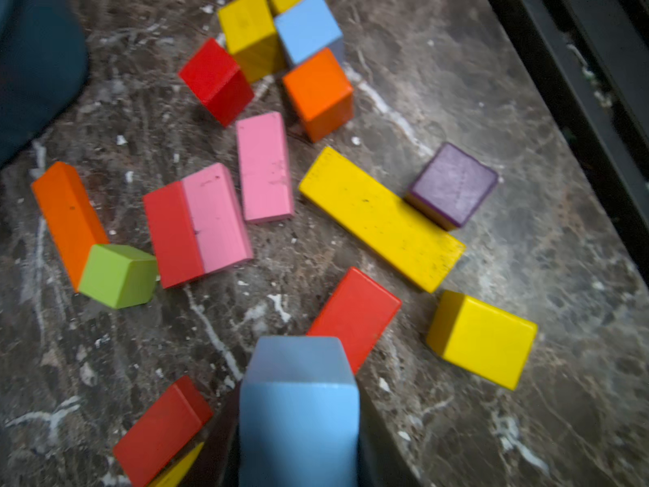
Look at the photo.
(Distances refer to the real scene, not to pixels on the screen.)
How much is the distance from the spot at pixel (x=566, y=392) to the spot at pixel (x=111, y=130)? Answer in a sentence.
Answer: The real-world distance between the spot at pixel (x=566, y=392) and the spot at pixel (x=111, y=130) is approximately 323mm.
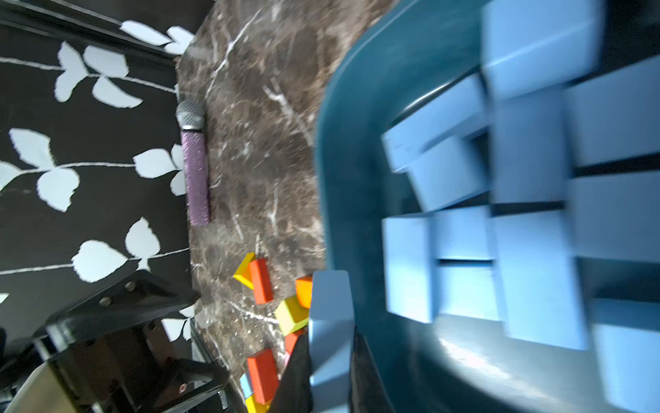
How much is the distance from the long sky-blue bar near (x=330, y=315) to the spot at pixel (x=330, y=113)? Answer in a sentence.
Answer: The real-world distance between the long sky-blue bar near (x=330, y=315) and the spot at pixel (x=330, y=113) is approximately 110mm.
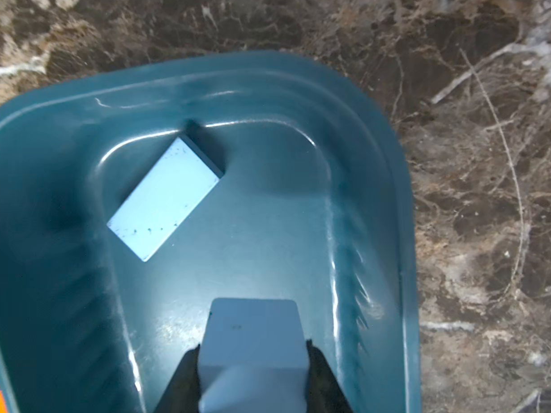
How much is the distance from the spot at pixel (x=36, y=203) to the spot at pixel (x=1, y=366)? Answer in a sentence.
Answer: The real-world distance between the spot at pixel (x=36, y=203) and the spot at pixel (x=1, y=366) is approximately 63mm.
